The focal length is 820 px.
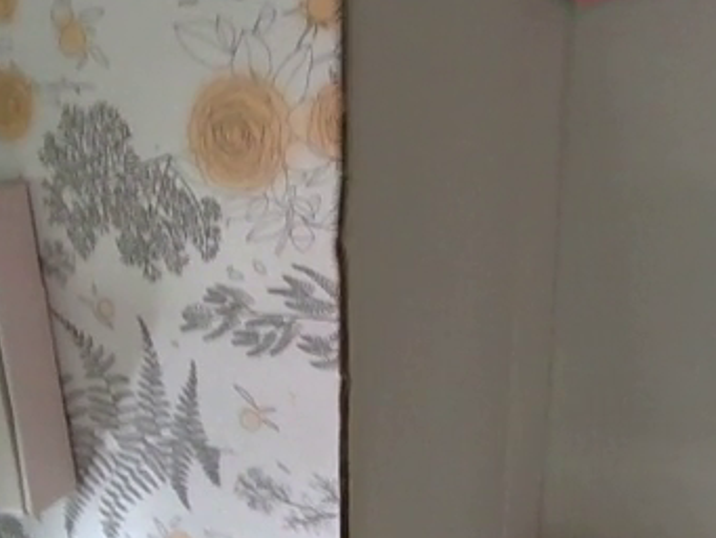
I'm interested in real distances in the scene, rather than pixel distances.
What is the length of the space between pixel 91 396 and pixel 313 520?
4.15 inches

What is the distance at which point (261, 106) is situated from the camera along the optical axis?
0.921ft

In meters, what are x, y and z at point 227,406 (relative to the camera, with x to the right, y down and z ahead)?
(-0.049, 0.052, 0.307)

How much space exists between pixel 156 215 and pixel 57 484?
121 millimetres

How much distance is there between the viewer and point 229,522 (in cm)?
31.6

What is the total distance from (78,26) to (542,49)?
175 millimetres

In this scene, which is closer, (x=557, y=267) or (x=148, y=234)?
(x=557, y=267)

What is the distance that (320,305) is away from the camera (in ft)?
0.937

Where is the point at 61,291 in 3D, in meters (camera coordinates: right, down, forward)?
(-0.119, 0.009, 0.327)

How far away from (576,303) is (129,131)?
0.171m

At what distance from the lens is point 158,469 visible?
32.5 centimetres

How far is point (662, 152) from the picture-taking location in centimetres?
23.7

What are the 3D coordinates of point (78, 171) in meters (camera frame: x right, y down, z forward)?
(-0.108, -0.038, 0.314)

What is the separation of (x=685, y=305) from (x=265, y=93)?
0.150 meters

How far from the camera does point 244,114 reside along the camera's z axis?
0.284 m

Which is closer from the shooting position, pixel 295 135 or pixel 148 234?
pixel 295 135

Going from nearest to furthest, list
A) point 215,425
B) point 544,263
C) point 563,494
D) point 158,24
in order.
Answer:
point 544,263 < point 563,494 < point 158,24 < point 215,425

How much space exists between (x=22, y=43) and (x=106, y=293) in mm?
102

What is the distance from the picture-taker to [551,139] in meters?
0.237

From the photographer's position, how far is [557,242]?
250 mm

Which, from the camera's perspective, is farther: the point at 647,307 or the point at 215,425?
the point at 215,425

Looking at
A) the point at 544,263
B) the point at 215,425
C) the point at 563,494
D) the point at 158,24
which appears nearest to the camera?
the point at 544,263

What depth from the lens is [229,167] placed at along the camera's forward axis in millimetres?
289
